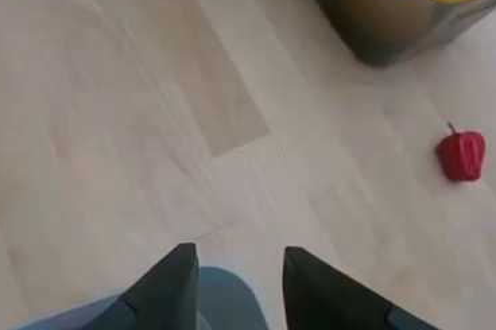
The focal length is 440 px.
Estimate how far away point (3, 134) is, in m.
0.275
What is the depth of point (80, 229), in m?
0.265
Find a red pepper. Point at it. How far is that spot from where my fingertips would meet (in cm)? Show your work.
Where the fingertips would meet: pixel (244, 261), depth ~ 10.9 cm
Red pepper: pixel (460, 150), depth ~ 31.8 cm
Ahead = object depth - fingertip depth = 31.8 - 10.9 = 20.9 cm
Right of the fingertips ~ 17.9 cm
Down from the fingertips ~ -4.6 cm
Distance = sqrt(ahead**2 + right**2 + down**2) = sqrt(20.9**2 + 17.9**2 + (-4.6)**2) = 27.9 cm
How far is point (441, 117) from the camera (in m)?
0.348
